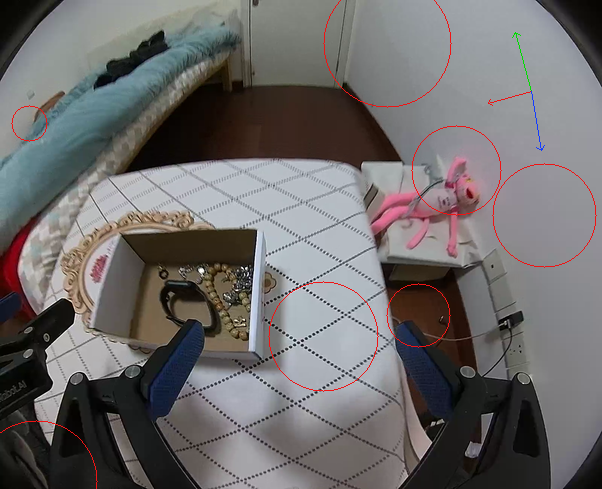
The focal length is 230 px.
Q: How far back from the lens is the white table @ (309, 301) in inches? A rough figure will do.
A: 10
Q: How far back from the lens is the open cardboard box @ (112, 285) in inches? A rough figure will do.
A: 8
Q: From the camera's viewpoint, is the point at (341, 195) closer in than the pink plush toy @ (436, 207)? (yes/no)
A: Yes.
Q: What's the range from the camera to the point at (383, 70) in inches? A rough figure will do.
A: 40
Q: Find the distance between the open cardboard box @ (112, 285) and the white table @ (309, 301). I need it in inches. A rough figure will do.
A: 9
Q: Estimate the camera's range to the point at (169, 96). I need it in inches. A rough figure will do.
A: 26
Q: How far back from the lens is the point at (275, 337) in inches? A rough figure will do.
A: 9
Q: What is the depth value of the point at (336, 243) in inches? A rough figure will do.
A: 12
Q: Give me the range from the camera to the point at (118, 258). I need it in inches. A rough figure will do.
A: 8
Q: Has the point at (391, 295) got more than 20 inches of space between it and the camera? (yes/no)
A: Yes.
